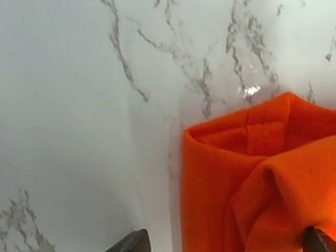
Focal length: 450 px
Give me the depth of point (162, 51).
[a] 8.9 cm
[b] 14.4 cm
[b] 14.4 cm
distance camera point (25, 101)
[a] 13.1 cm
[b] 6.6 cm
[a] 13.1 cm
Compute the depth of point (202, 235) in camera coordinates.
[a] 24.4 cm
[b] 15.4 cm
[b] 15.4 cm
Estimate the distance between the camera and point (111, 91).
[a] 14.0 cm
[b] 21.8 cm
[a] 14.0 cm
I want to know how far point (141, 212) is from the camera.
[a] 68.7 cm
[b] 32.2 cm
[c] 15.1 cm
[c] 15.1 cm
Distance of point (272, 112) from the lens?
[a] 32.4 cm
[b] 16.2 cm
[b] 16.2 cm
